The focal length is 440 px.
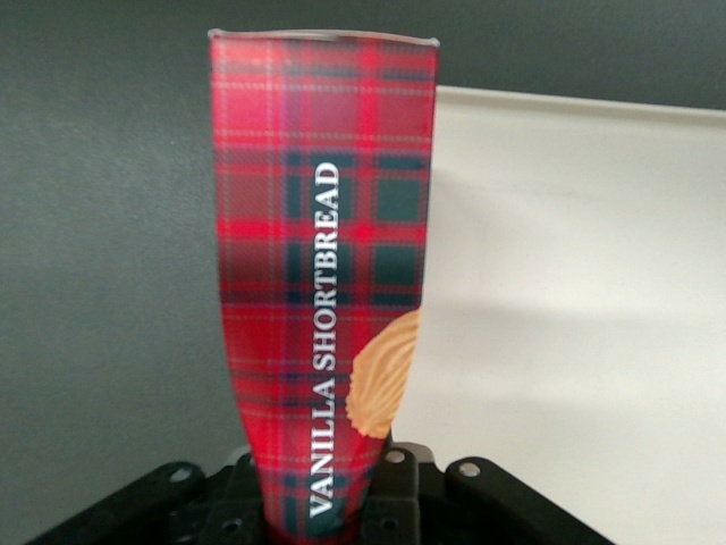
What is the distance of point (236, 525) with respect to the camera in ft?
0.281

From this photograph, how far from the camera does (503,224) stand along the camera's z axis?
236mm

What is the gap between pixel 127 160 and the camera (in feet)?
0.714

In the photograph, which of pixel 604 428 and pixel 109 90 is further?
pixel 604 428

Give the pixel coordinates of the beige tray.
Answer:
(566, 317)

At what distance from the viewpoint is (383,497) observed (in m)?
0.093

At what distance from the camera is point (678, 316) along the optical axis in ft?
0.817

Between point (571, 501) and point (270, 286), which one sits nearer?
point (270, 286)

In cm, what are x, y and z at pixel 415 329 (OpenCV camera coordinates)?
(1.0, 1.1, 9.3)

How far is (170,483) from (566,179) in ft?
0.751

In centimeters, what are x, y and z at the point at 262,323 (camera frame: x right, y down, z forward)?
(-2.1, 0.9, 8.8)

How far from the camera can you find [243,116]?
82 millimetres

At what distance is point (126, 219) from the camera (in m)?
0.219

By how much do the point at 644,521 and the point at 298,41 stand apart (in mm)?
310

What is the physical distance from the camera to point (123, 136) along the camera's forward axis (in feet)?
0.711

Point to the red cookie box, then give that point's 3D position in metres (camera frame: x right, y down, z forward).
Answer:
(324,285), at (-0.008, 0.001, 0.088)

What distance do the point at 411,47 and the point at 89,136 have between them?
0.654ft

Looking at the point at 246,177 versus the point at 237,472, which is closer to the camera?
the point at 246,177

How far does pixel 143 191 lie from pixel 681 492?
1.127ft
